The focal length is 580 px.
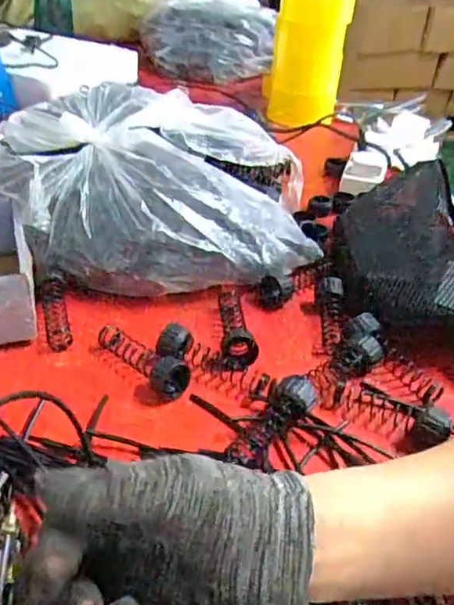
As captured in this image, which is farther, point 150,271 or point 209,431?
point 150,271

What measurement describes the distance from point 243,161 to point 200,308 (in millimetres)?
246

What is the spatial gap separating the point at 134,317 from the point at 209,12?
88.3 cm

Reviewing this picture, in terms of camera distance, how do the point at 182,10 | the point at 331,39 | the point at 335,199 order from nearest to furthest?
the point at 335,199 → the point at 331,39 → the point at 182,10

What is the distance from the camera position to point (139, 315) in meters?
0.577

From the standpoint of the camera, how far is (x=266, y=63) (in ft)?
3.917

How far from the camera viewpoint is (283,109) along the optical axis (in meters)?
1.122

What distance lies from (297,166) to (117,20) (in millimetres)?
792

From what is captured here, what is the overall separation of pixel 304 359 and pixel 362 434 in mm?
93

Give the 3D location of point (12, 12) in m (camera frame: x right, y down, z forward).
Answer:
(-0.458, -0.619, 1.247)

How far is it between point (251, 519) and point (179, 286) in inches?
13.98

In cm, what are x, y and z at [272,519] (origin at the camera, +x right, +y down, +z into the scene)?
(1.9, 9.1, 24.3)

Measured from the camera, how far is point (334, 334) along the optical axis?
54.4 centimetres

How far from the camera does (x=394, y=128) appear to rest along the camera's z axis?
947 millimetres

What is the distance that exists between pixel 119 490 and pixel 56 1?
4.202 ft

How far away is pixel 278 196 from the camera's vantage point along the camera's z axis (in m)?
0.780

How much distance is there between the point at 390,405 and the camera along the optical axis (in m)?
0.485

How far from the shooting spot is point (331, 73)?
3.714 ft

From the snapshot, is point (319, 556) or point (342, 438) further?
point (342, 438)

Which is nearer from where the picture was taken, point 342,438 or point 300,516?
point 300,516

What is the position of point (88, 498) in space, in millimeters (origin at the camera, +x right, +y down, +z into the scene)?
(-54, 76, 222)

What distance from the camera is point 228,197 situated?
0.587 metres

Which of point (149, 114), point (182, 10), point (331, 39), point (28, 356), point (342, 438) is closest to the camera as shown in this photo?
point (342, 438)
